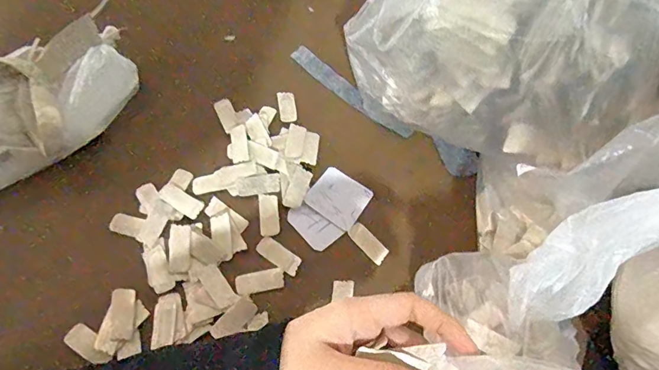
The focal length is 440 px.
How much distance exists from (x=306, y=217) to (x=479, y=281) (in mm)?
160

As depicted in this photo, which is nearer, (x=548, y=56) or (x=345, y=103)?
(x=548, y=56)

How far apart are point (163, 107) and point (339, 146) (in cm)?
20.8

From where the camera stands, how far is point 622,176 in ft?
0.957

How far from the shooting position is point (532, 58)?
33.8cm

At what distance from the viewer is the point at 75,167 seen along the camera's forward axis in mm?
427

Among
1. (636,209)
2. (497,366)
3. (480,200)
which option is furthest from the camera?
(480,200)

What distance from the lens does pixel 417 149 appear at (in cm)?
45.9

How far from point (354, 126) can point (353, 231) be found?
117 millimetres

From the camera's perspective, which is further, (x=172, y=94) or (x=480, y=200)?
(x=172, y=94)

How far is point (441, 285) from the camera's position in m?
0.356

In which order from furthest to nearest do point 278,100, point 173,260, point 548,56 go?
point 278,100, point 173,260, point 548,56

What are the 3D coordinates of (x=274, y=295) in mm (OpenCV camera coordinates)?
(-47, 95, 378)

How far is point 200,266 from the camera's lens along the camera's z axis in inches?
14.97

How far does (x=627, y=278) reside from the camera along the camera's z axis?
317mm

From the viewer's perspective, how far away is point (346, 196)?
1.394 feet

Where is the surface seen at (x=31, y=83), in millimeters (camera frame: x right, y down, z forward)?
(-280, -96, 414)

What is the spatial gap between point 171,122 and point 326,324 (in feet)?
1.110

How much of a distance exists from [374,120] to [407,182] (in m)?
0.077

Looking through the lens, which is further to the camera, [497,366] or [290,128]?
[290,128]

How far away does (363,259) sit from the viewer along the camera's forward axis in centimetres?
40.0

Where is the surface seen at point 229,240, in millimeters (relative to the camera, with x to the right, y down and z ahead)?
(-90, 49, 395)

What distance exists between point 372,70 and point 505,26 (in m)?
0.131
